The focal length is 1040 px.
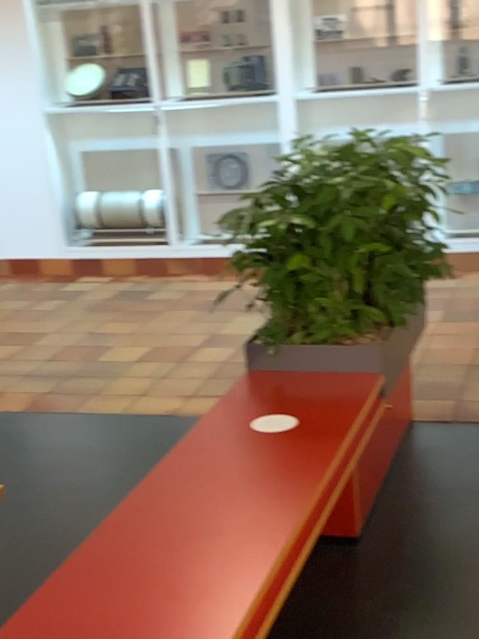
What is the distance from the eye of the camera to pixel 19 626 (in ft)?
7.01

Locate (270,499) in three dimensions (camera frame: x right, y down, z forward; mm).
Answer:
(77, 461, 2628)

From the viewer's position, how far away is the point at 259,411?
325cm

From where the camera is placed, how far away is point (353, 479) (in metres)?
3.12

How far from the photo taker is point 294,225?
3.61 m

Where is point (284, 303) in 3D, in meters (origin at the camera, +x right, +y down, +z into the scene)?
(0.16, -0.06, 3.66)

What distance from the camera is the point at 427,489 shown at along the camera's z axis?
357 cm

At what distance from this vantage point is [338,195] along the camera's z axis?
139 inches

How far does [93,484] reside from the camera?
3.89 meters

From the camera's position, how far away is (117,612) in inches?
84.8

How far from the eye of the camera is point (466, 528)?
326 centimetres
